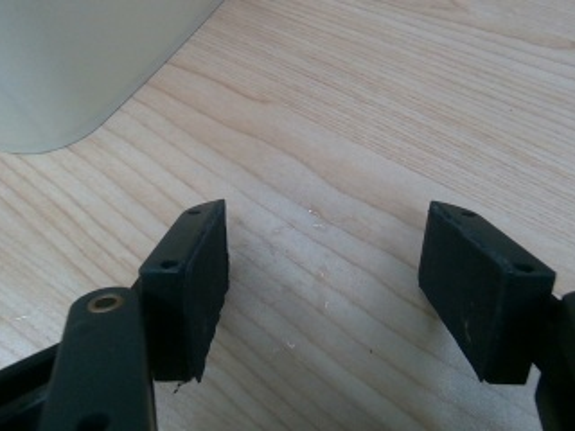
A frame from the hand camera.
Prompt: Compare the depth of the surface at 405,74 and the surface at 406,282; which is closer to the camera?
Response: surface at 406,282

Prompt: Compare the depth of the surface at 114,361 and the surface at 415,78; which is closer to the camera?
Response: surface at 114,361

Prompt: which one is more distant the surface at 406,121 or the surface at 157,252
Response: surface at 406,121

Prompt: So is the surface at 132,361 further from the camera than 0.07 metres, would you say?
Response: no

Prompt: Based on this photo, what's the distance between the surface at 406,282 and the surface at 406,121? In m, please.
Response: 0.060

